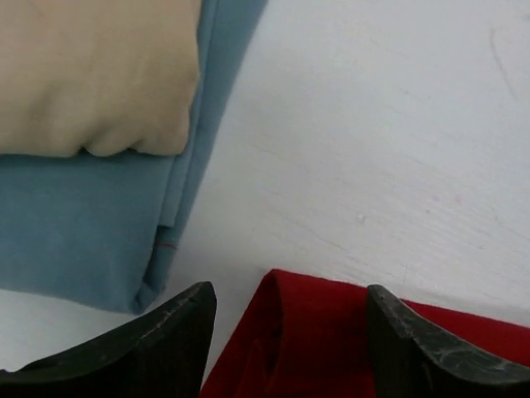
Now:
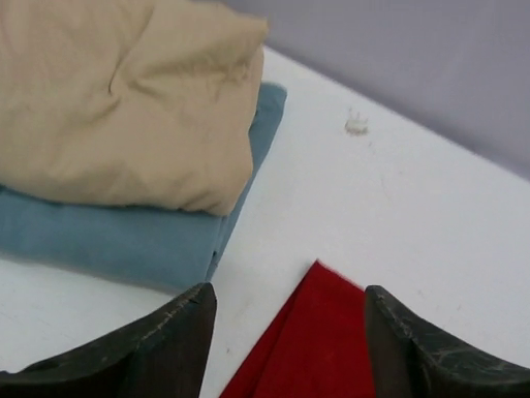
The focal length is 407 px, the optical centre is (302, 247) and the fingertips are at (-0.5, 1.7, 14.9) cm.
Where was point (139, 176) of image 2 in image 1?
out of view
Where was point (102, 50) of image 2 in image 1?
out of view
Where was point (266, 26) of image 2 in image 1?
out of view
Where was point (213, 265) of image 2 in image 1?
[165, 246]
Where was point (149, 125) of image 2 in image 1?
out of view
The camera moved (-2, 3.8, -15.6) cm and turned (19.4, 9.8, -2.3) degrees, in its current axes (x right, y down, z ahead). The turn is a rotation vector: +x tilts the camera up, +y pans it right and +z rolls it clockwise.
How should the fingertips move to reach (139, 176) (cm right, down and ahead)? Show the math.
Match in image 1: out of view, so can't triangulate
Depth by eye ≈ 26.9 cm
Right of the camera = (x - centre x) · depth / focal length = (139 - 302) · 26.9 / 407 = -10.8 cm
Down from the camera = (y - centre y) · depth / focal length = (176 - 247) · 26.9 / 407 = -4.7 cm
From the fingertips = (right, down, depth) - fingertips = (-10.8, -4.7, 26.9) - (-0.5, 1.7, 14.9) = (-10.3, -6.4, 12.0) cm
Is that point where the fingertips would close? no
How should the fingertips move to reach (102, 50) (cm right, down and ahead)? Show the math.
Match in image 1: out of view, so can't triangulate
Depth by eye ≈ 28.7 cm
Right of the camera ≈ -14.3 cm
Down from the camera ≈ -14.1 cm
From the fingertips = (right, down, depth) - fingertips = (-14.3, -14.1, 28.7) - (-0.5, 1.7, 14.9) = (-13.8, -15.8, 13.8) cm
Is that point where the fingertips would close? no
